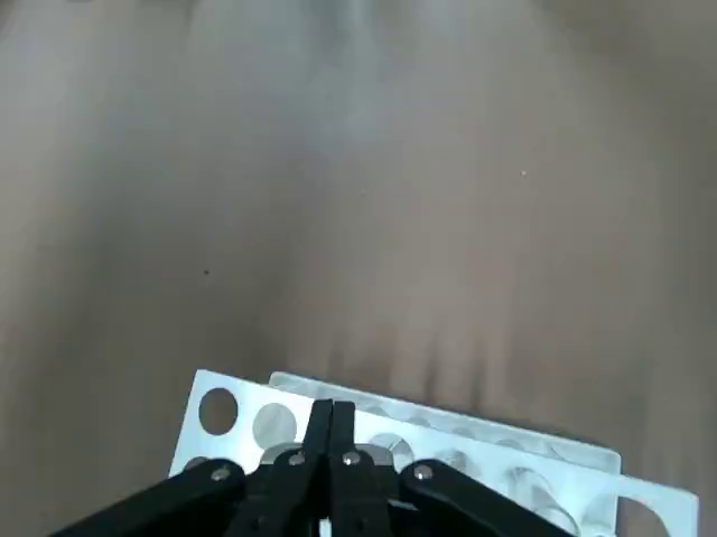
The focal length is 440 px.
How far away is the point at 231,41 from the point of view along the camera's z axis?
0.39 meters

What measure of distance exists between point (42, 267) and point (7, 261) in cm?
4.4

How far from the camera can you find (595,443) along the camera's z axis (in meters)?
0.24

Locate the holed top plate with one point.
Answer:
(229, 416)

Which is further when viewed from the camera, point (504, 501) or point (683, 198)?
point (683, 198)

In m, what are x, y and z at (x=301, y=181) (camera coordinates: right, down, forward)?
(-0.045, -0.069, 0.337)

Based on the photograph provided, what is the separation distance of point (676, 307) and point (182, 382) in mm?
332

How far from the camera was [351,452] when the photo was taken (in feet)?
0.37

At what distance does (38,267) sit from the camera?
0.39 meters

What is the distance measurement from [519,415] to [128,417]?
0.28 metres

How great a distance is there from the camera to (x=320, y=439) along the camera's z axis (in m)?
0.12

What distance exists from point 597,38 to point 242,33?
11.51 inches

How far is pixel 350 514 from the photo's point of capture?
0.08 meters

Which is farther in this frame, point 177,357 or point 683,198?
point 177,357

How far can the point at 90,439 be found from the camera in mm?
331

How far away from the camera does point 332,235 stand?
1.047 ft

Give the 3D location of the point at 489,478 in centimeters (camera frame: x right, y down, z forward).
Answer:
(5.7, 9.2, 19.0)

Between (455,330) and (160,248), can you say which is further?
(160,248)
